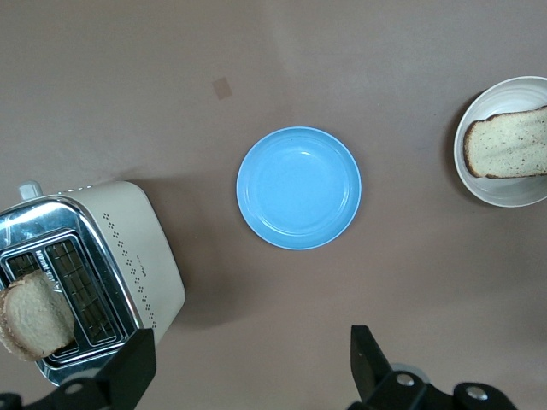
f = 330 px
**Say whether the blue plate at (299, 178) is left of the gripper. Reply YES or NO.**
NO.

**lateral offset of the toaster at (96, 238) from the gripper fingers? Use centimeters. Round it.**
Left 20 cm.

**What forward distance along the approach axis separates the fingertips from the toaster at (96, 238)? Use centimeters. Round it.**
Approximately 23 cm.

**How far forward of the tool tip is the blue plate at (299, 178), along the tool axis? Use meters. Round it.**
Approximately 0.38 m.

